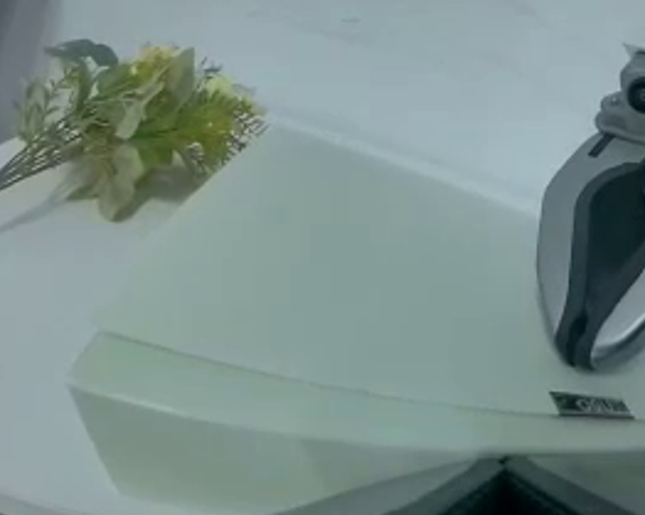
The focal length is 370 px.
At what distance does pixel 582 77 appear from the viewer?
0.529 m

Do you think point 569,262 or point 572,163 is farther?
point 572,163

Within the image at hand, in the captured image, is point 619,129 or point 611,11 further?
point 611,11

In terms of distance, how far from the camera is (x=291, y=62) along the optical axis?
23.64 inches

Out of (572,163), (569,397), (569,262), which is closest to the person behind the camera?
(569,397)

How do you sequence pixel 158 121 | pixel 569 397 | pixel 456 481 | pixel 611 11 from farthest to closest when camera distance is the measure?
pixel 611 11 → pixel 158 121 → pixel 569 397 → pixel 456 481

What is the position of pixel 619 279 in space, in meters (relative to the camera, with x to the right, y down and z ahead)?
(0.107, 0.008, 0.106)

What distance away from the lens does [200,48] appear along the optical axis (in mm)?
603

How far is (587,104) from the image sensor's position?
1.809 feet

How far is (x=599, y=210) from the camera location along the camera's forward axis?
0.430 feet

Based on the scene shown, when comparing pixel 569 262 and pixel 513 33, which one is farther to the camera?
pixel 513 33

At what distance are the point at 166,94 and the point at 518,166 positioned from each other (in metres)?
0.604

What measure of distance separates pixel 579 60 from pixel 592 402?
0.684 meters

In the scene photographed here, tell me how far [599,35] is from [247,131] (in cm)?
62.8

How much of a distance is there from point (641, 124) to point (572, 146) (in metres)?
0.604

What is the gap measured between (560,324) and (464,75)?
0.583 metres

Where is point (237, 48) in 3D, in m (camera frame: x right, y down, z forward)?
(-0.155, -0.329, 0.597)

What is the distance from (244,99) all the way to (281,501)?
0.311 meters

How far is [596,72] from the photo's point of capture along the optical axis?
51.7 centimetres

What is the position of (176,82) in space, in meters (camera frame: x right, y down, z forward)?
(-0.113, -0.123, 0.276)

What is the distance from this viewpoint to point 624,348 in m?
0.099

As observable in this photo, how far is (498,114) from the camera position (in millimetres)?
593

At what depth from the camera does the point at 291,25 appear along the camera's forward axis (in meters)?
0.572
